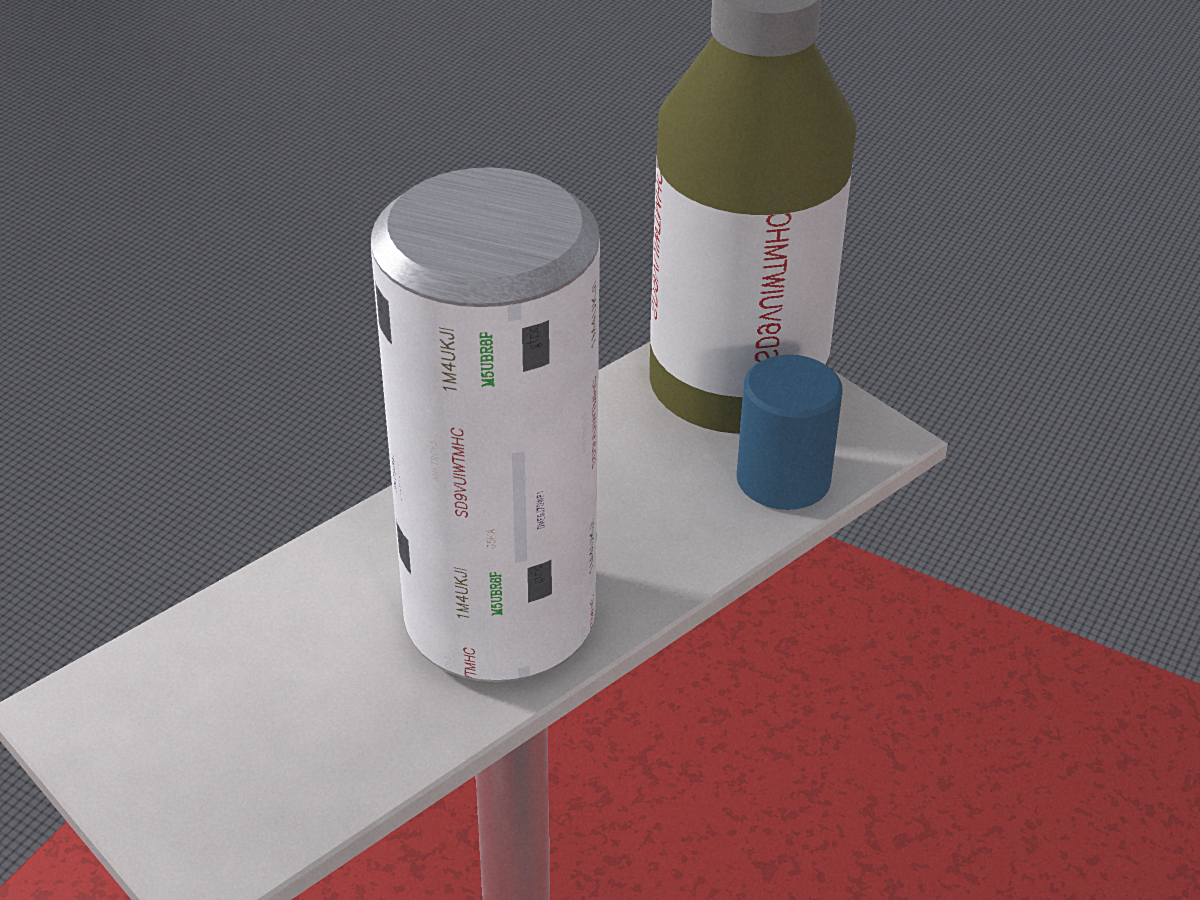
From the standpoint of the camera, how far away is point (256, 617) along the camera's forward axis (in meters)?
0.507

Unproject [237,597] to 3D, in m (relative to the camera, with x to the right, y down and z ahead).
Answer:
(-0.102, 0.042, 0.513)

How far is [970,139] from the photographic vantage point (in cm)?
249.2

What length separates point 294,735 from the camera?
47.6 cm

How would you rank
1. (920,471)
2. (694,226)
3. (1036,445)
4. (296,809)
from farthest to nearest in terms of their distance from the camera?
(1036,445) → (920,471) → (694,226) → (296,809)

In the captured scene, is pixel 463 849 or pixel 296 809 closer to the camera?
pixel 296 809

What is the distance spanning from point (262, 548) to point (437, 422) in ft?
4.884

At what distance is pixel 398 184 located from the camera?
94.23 inches

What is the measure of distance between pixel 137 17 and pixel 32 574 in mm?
1179

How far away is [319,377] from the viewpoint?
2090 mm

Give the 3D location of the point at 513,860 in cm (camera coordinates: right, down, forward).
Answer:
(-2.9, 13.5, 59.9)

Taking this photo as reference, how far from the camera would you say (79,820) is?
1.492 feet

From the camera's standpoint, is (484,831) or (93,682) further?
(484,831)

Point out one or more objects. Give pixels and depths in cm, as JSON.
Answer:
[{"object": "bottle", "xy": [747, 208], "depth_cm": 51.3}]

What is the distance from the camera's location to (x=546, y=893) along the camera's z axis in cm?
62.3

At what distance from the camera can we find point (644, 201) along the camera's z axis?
2369mm

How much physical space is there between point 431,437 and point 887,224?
77.48 inches

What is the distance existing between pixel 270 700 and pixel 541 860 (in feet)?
0.513
